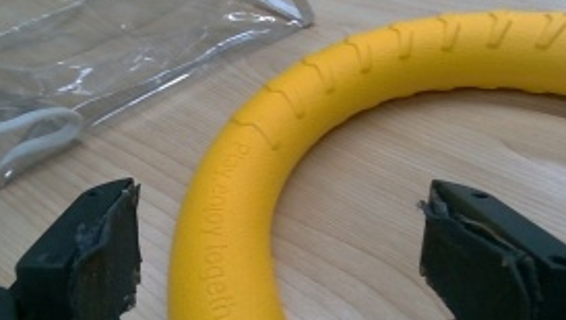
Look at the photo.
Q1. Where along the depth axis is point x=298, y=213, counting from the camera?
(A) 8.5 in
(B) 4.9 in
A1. A

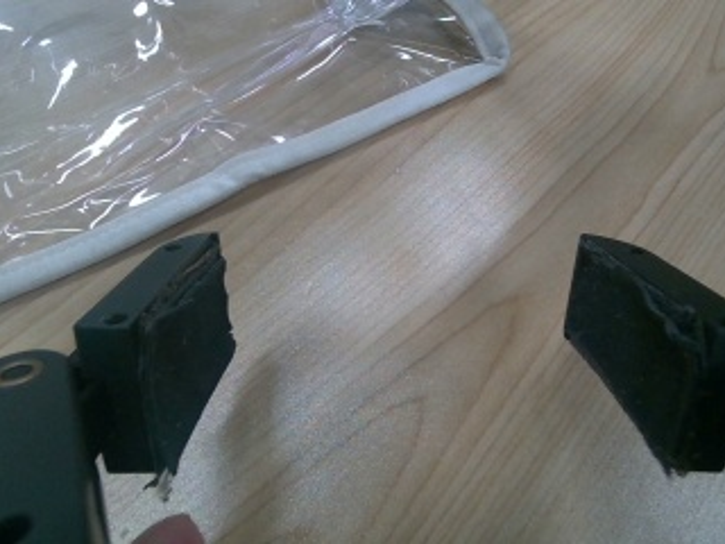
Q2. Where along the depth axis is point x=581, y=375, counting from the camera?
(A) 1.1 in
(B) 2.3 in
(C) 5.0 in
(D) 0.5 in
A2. C

